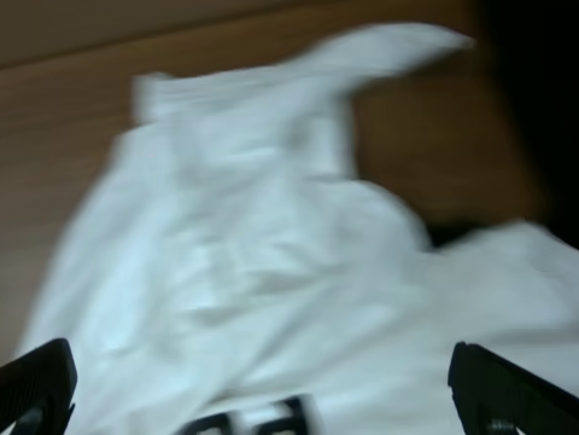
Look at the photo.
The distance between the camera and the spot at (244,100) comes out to 398 millimeters.
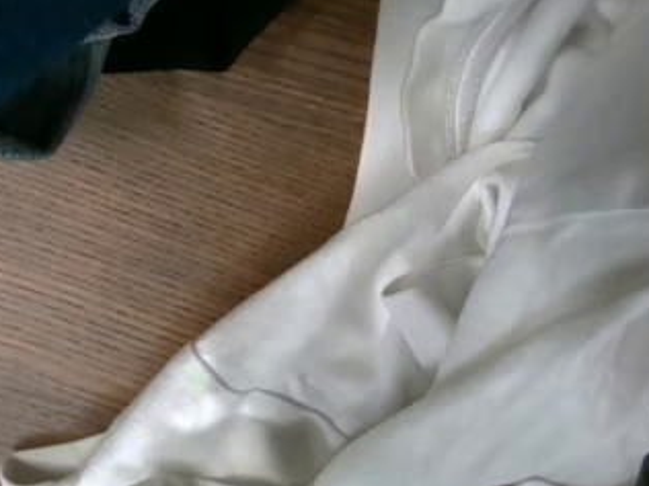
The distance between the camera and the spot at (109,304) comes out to 186 millimeters.
